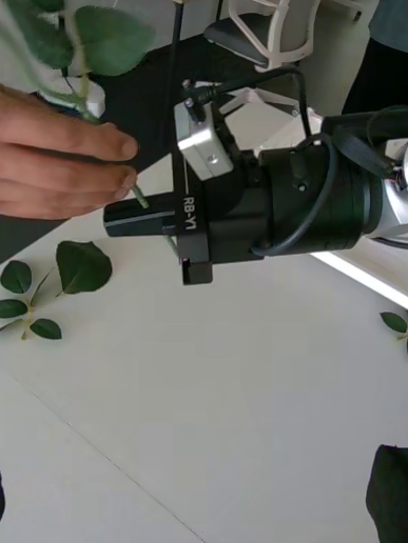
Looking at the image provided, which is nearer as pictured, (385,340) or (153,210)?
(153,210)

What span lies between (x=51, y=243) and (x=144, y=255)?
14.8cm

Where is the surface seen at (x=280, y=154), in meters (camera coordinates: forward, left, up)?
(0.312, -0.058, 0.089)

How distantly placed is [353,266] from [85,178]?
0.520 meters

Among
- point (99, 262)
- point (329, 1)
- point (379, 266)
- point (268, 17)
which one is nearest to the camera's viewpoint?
point (99, 262)

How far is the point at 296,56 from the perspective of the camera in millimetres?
2241

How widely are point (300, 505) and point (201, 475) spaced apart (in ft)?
0.366

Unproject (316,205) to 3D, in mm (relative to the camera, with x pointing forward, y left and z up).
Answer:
(294, -80, 47)

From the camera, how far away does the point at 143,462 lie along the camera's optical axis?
0.459 metres

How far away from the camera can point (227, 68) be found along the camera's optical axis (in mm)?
3036

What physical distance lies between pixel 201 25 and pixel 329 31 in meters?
1.434

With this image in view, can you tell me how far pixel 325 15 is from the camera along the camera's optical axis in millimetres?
4262

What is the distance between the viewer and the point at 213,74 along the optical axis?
2.942 meters

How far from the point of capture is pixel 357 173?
11.89 inches

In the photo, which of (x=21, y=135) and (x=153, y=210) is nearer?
(x=21, y=135)

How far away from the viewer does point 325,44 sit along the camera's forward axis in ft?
12.036

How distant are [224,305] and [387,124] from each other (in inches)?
14.67

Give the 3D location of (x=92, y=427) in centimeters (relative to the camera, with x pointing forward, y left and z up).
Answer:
(47.2, 12.7, -17.8)

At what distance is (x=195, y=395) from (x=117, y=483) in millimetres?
134

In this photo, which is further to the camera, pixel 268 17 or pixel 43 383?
pixel 268 17

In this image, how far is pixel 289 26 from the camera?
2.018m

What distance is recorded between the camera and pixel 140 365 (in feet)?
1.742

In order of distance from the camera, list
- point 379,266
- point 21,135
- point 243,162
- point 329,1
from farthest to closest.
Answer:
point 329,1 → point 379,266 → point 243,162 → point 21,135
